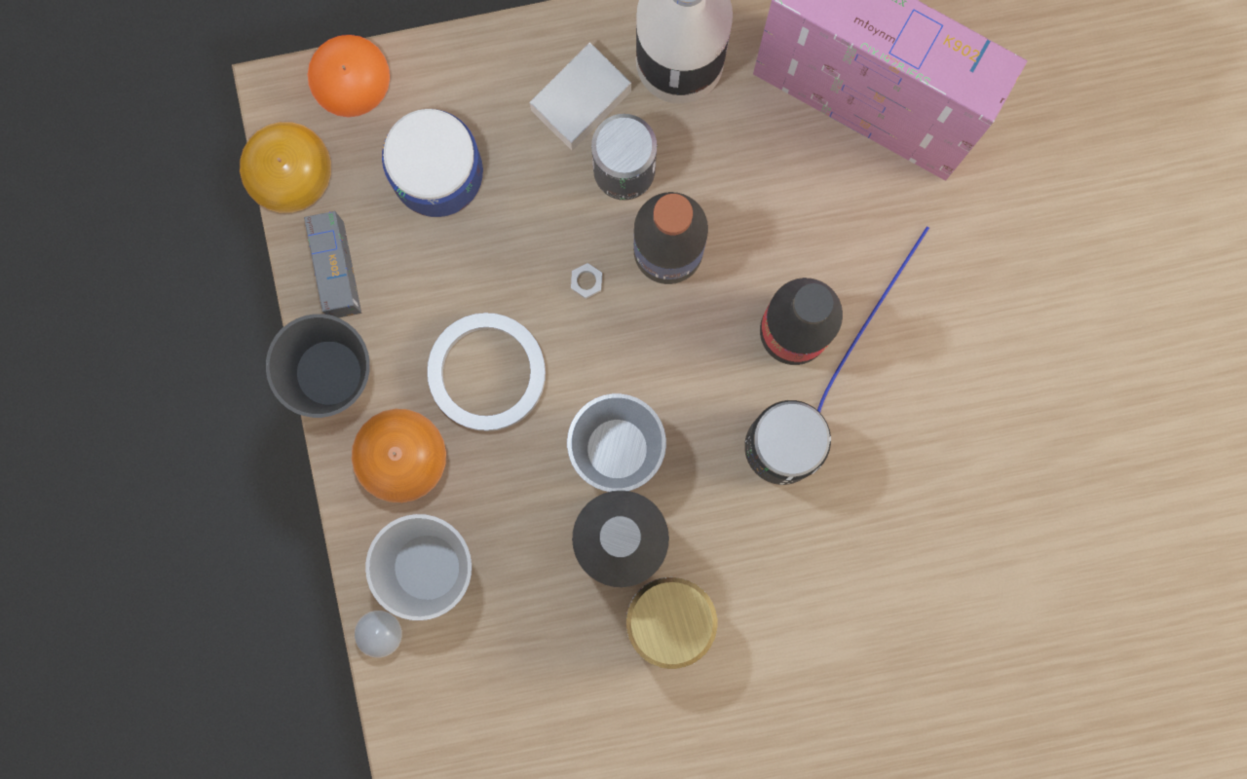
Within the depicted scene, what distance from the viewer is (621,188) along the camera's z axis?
2193mm

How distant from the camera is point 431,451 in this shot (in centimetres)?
218.9

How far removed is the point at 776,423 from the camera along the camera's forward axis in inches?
83.24

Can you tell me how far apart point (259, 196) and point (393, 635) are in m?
0.385

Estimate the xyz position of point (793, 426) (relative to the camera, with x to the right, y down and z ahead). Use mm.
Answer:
(136, 29, 2114)

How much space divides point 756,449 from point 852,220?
26.0 cm

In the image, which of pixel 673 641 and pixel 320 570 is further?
pixel 320 570

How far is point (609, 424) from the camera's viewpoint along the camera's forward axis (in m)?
2.249

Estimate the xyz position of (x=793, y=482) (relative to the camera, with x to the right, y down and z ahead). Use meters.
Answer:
(0.142, 0.078, 2.205)

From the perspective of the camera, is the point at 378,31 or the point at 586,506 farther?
the point at 378,31

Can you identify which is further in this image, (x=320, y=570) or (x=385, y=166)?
(x=320, y=570)

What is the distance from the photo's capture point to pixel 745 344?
2.257 m

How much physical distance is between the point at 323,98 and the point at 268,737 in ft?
3.124

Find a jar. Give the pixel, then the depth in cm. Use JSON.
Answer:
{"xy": [787, 442], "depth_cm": 211.3}

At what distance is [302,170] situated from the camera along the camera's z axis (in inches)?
86.65

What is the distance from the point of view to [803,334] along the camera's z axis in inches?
82.25

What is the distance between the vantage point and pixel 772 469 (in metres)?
2.114

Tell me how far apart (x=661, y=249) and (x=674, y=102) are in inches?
8.53
